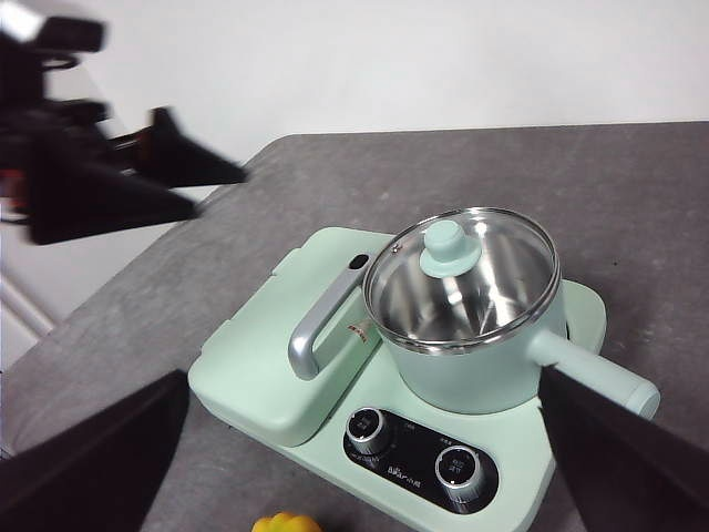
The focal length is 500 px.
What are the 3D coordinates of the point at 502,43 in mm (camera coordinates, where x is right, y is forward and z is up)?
(206, 744, 327)

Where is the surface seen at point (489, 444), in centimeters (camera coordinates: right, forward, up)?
(9.5, 37.9, -13.7)

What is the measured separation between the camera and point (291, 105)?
1.071 metres

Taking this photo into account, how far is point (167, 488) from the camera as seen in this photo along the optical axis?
1.717ft

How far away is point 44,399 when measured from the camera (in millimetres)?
708

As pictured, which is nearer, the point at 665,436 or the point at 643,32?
the point at 665,436

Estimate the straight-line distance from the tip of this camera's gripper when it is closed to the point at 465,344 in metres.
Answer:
0.240

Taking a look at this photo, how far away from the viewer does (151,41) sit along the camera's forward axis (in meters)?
1.172

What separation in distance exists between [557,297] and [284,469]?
309mm

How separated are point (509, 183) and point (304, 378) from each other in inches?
16.87

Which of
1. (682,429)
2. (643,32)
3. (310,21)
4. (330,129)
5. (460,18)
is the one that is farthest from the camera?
(330,129)

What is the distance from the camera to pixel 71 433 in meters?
0.090

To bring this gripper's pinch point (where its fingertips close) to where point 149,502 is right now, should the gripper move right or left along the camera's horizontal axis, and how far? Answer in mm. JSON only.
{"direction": "left", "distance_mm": 46}

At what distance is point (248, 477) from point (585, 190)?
522 mm

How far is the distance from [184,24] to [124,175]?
0.939 m

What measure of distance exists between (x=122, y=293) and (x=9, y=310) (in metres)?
0.749

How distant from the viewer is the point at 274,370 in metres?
0.467

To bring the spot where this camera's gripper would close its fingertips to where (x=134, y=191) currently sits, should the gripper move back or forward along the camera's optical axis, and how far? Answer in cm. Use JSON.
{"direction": "forward", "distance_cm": 16.6}

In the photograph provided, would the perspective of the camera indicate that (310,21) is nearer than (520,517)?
No

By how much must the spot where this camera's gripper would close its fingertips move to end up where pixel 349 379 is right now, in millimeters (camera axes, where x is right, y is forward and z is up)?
(-14, 340, -77)

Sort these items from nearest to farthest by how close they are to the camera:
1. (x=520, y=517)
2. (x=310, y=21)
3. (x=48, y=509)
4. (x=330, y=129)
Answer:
(x=48, y=509) → (x=520, y=517) → (x=310, y=21) → (x=330, y=129)

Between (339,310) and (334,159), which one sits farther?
(334,159)

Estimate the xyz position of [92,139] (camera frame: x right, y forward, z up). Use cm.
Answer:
(-17.5, 32.5, 8.1)

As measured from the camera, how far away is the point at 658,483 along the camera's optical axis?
7.9 cm

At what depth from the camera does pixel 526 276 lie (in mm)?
379

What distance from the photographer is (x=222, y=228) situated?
91.0 cm

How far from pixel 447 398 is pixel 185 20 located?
1.013 metres
